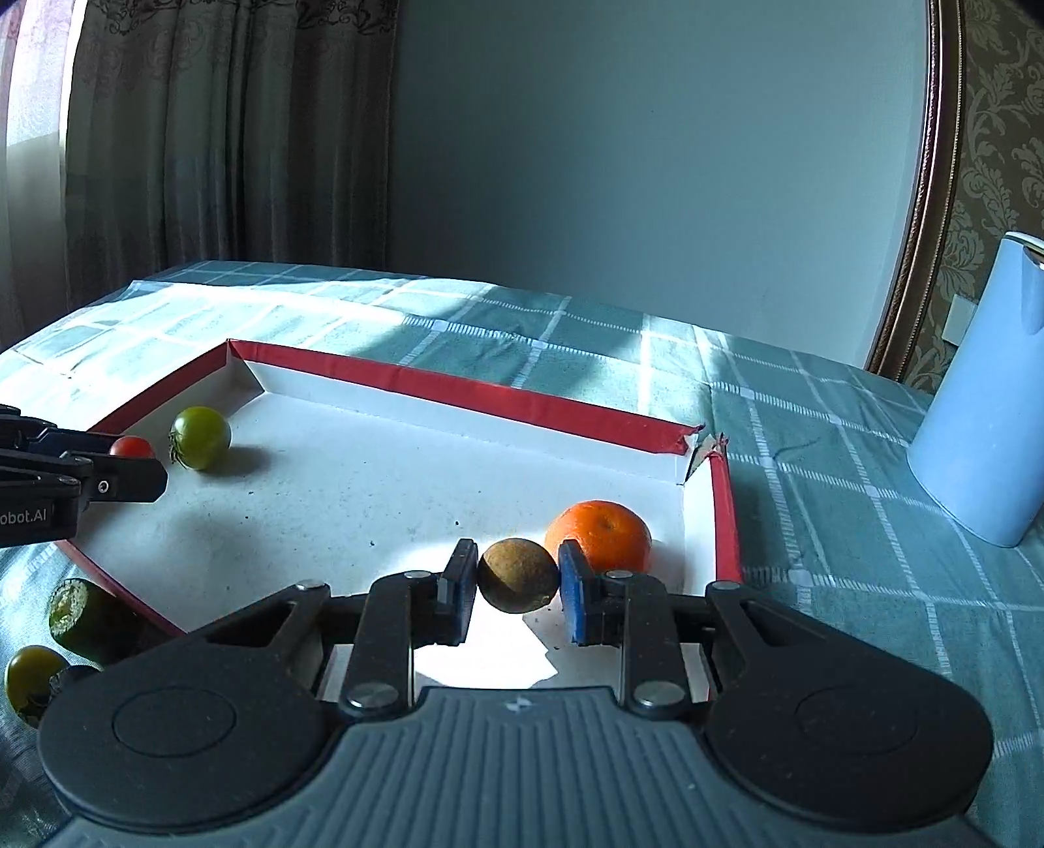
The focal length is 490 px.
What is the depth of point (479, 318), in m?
0.456
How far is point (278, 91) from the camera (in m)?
0.740
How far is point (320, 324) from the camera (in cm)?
41.0
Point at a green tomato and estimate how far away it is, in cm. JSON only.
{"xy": [200, 435], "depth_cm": 21.6}
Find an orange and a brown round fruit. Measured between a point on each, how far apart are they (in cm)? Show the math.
Orange: at (601, 534), depth ~ 18.1 cm
Brown round fruit: at (518, 575), depth ~ 12.9 cm
Gap across the image ~ 3.2 cm
Depth gap = 18.1 - 12.9 = 5.2 cm
Straight-line distance = sqrt(gap across the image**2 + depth gap**2) = sqrt(3.2**2 + 5.2**2) = 6.1 cm
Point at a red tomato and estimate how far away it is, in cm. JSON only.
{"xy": [131, 447], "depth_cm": 16.1}
